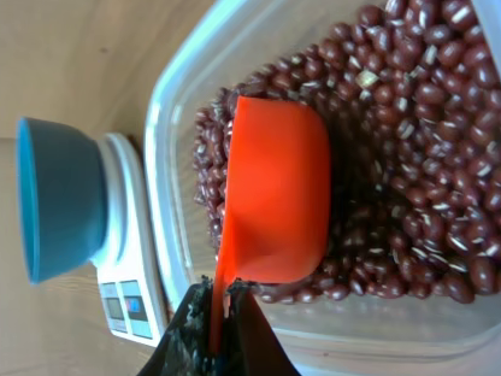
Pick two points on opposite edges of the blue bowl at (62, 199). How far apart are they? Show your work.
Real size: about 13.9 cm
Edge pixels: (55, 122), (69, 270)
Size in pixels = sqrt((69 - 55)^2 + (270 - 122)^2) = 149 px
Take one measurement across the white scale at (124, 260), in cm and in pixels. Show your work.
Real size: about 20.8 cm
Edge pixels: (104, 137), (137, 341)
Size in pixels = sqrt((137 - 104)^2 + (341 - 137)^2) = 207 px
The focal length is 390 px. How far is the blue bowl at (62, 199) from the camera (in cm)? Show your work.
Distance from the camera = focal length * real size / size in pixels = 390 * 13.9 / 149 = 36.4 cm
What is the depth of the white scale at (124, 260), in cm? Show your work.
Distance from the camera = focal length * real size / size in pixels = 390 * 20.8 / 207 = 39.2 cm
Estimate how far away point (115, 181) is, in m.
0.37
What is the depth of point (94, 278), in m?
0.58
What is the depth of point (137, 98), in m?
0.41
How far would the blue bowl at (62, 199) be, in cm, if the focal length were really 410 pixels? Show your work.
Distance from the camera = focal length * real size / size in pixels = 410 * 13.9 / 149 = 38.2 cm
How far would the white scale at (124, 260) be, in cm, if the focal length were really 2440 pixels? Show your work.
Distance from the camera = focal length * real size / size in pixels = 2440 * 20.8 / 207 = 245.2 cm
